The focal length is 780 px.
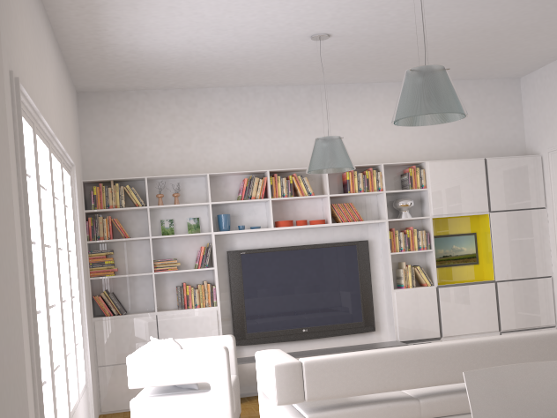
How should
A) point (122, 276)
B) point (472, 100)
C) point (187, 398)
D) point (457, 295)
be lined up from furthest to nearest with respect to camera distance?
point (472, 100) → point (457, 295) → point (122, 276) → point (187, 398)

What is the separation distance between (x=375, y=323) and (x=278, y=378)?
4513 millimetres

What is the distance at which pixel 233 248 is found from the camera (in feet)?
29.3

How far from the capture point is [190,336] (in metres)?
8.48

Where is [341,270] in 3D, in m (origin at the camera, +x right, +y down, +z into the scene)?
(0.73, 0.71, 9.03)

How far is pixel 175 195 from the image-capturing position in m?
8.70

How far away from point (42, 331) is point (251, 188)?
4.40 meters

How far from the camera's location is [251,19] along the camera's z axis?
6.63 metres

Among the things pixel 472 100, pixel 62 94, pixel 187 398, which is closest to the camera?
pixel 187 398

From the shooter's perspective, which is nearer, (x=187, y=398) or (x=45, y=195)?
(x=45, y=195)

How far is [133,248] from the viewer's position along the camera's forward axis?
28.7ft

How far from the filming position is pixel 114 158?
8858 mm

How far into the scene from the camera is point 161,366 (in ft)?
19.8

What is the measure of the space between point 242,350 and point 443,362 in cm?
420

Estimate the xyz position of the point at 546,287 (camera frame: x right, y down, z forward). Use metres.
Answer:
(3.23, 0.95, 9.22)

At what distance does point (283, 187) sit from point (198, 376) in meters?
3.27

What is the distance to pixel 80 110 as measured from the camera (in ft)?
29.0

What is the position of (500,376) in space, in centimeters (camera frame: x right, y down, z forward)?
(101, 76, 347)

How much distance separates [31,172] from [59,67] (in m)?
2.40

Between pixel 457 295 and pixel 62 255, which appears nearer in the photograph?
pixel 62 255

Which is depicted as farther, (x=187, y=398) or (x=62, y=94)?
(x=62, y=94)

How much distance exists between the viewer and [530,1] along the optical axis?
662cm

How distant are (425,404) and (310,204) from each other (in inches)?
174
